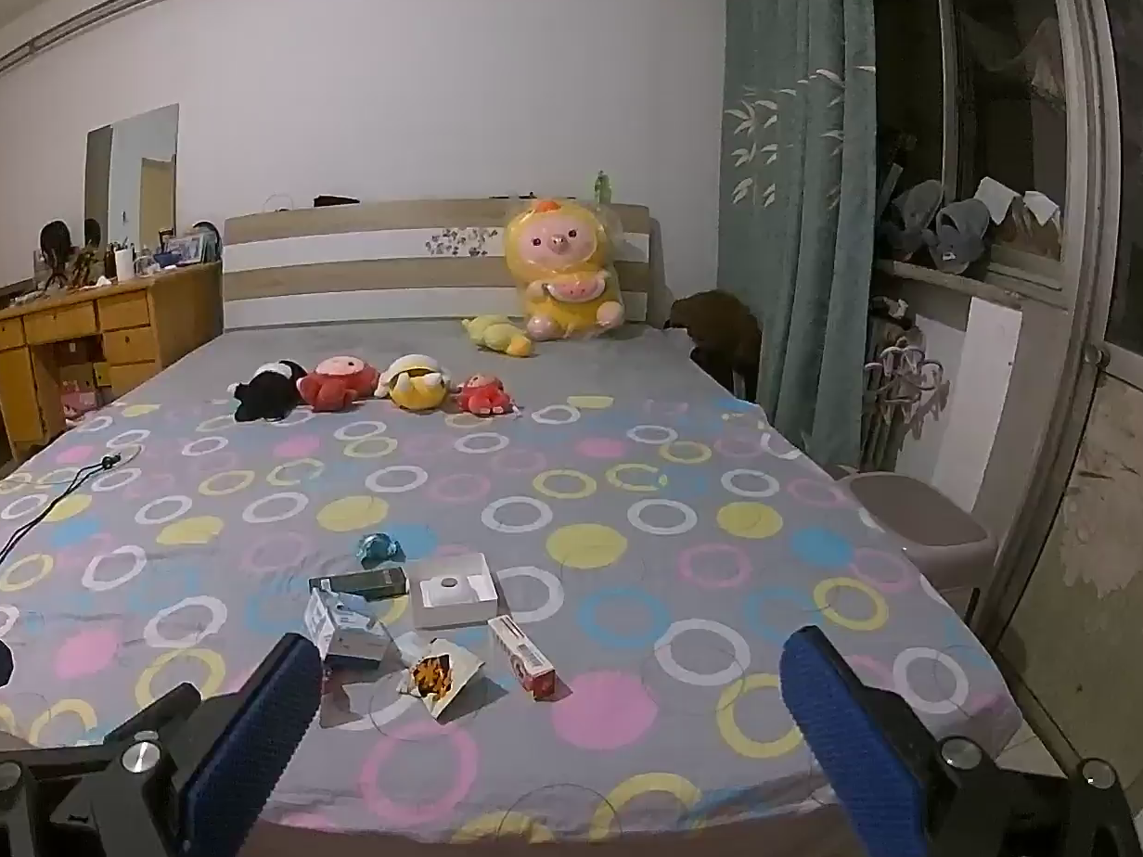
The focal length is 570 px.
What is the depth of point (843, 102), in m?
1.070
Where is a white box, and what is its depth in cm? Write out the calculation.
Location: (455, 593)
Edge pixels: (410, 597), (494, 585)
Span in pixels = sqrt((494 - 410)^2 + (597 - 585)^2) = 85 px
Actual span: about 10.1 cm
Distance from the camera = focal length * actual span / span in pixels = 570 * 10.1 / 85 = 67.7 cm
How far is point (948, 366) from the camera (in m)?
1.157
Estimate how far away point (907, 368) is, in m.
1.203
